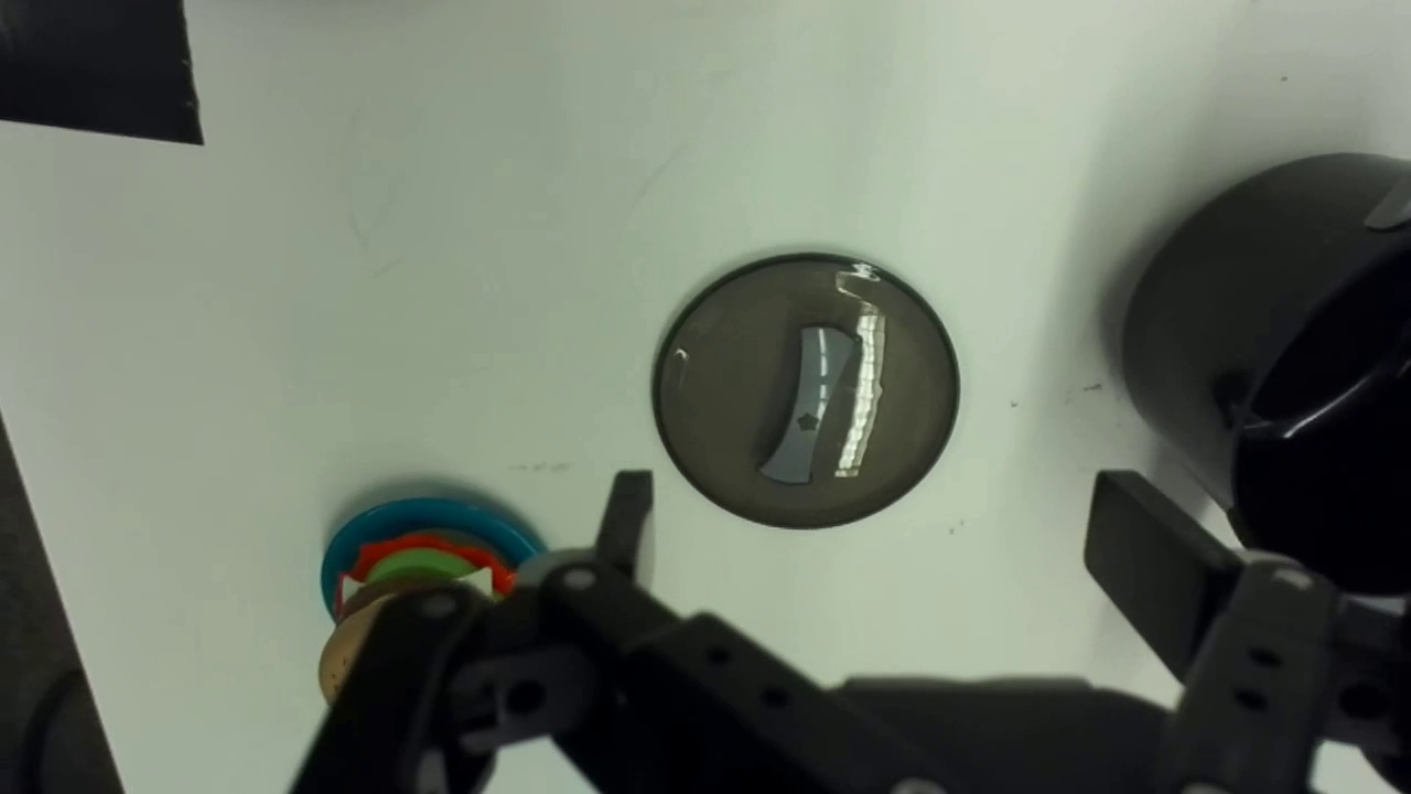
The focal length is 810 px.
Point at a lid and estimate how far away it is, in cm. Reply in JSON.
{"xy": [806, 389], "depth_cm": 30.4}
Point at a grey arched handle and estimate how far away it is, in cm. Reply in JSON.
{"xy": [825, 343], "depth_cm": 29.6}
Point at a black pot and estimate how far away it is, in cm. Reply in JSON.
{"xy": [1266, 338], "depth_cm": 20.2}
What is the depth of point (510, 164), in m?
0.274
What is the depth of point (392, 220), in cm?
28.4
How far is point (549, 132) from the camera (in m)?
0.269
